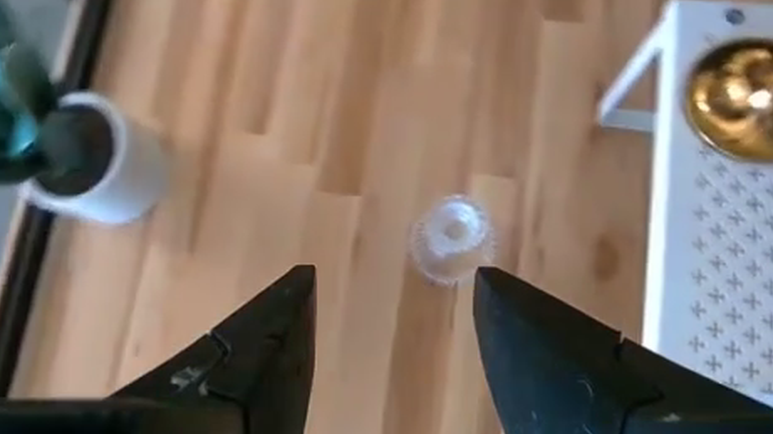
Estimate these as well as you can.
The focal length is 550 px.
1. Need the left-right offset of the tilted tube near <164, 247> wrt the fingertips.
The camera can't see the tilted tube from here.
